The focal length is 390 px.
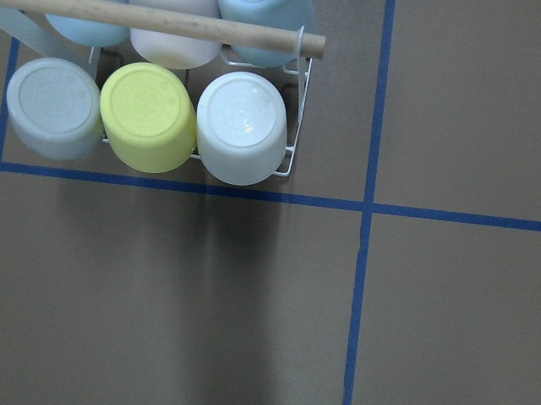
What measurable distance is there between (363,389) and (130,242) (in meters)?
0.280

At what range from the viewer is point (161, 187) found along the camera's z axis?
0.410 meters

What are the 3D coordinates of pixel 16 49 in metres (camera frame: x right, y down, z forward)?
(-0.280, -0.167, 0.427)

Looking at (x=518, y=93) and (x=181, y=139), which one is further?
(x=518, y=93)

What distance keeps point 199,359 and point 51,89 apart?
0.284 meters

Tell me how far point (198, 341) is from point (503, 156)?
0.361 m

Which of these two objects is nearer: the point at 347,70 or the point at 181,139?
the point at 181,139

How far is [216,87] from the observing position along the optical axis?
0.828ft

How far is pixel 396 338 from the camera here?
1.280ft

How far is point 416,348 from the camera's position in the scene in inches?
15.29

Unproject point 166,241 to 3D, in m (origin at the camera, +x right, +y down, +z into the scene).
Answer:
(-0.110, 0.042, 0.408)

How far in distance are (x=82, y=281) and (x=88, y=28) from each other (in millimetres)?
250

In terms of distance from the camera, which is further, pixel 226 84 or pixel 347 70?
pixel 347 70

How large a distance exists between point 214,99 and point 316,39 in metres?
0.073

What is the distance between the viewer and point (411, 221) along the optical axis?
395mm

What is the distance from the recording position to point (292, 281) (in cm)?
39.9

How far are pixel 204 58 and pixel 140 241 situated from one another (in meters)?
0.202

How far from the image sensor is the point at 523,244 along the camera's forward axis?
387mm

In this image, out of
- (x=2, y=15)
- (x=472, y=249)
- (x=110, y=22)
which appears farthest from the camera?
(x=472, y=249)

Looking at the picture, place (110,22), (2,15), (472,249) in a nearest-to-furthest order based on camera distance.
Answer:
(110,22)
(2,15)
(472,249)

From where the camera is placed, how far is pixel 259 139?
0.253 meters

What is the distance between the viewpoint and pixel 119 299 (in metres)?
0.408

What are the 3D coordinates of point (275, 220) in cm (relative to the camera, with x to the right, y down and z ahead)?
(0.4, 2.0, 40.2)
